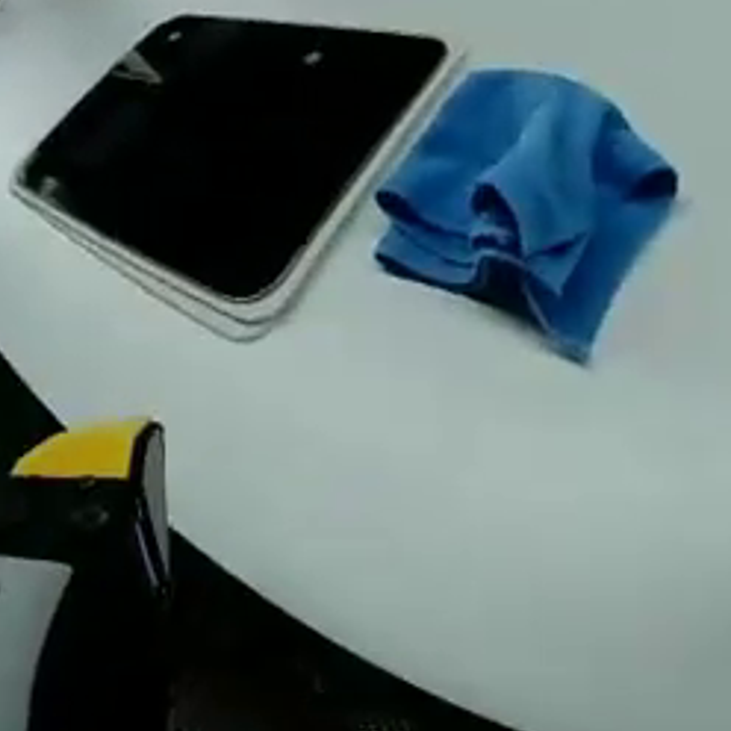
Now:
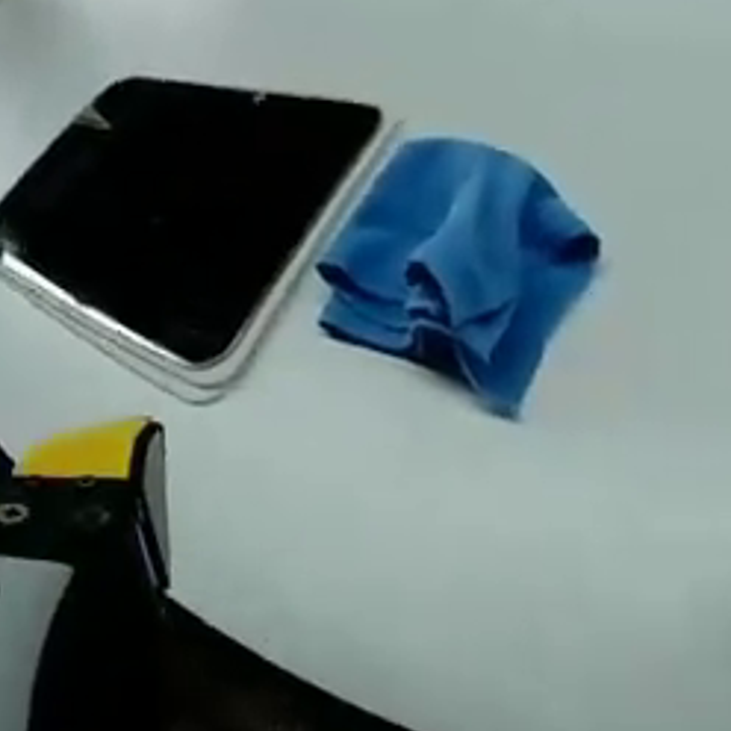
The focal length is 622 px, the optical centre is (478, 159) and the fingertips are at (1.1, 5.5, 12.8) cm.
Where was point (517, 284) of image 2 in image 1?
[590, 217]
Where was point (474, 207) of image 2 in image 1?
[545, 135]
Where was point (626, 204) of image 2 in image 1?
[701, 142]
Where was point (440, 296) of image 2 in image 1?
[511, 222]
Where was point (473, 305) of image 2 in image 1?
[545, 233]
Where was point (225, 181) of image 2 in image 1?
[279, 114]
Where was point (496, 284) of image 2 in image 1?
[569, 214]
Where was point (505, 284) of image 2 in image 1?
[578, 215]
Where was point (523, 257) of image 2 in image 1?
[596, 191]
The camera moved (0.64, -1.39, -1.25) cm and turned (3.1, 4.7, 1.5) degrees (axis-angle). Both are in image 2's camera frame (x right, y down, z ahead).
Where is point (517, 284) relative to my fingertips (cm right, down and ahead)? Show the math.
Same point in image 1: (590, 217)
Lens distortion: small
With the camera's turn undone = (590, 217) rotated by (-3.1, -4.7, -1.5) degrees = (540, 248)
Disparity in y = 248 - 284 = -36 px
Pixels from centre = 248 - 159 = 89 px
Depth = (focal length * move down - pixels from centre * move ahead) / disparity = (622 * (-1.39) - 89 * (-1.25)) / (-36) = (-864.58 - (-111.25)) / (-36) = -753.33 / (-36) = 20.9 cm
Right of the camera = (x - centre x) * depth / focal length = (517 - 478) * 20.9 / 622 = 1.3 cm
Down from the camera = (y - centre y) * depth / focal length = (284 - 159) * 20.9 / 622 = 4.2 cm
From the fingertips = (right, down, depth) - fingertips = (1.3, 4.2, 20.9) - (1.1, 5.5, 12.8) = (0.2, -1.3, 8.1) cm
Between the fingers? no
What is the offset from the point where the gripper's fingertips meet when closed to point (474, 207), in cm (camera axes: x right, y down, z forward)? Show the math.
Same point in image 1: (545, 135)
Lens distortion: small
With the camera's turn undone = (545, 135) rotated by (-3.1, -4.7, -1.5) degrees = (493, 168)
Disparity in y = 168 - 207 = -39 px
Pixels from centre = 168 - 159 = 9 px
Depth = (focal length * move down - pixels from centre * move ahead) / disparity = (622 * (-1.39) - 9 * (-1.25)) / (-39) = (-864.58 - (-11.25)) / (-39) = -853.33 / (-39) = 21.9 cm
Right of the camera = (x - centre x) * depth / focal length = (474 - 478) * 21.9 / 622 = -0.1 cm
Down from the camera = (y - centre y) * depth / focal length = (207 - 159) * 21.9 / 622 = 1.7 cm
From the fingertips = (right, down, depth) - fingertips = (-0.1, 1.7, 21.9) - (1.1, 5.5, 12.8) = (-1.2, -3.8, 9.1) cm
Between the fingers? no
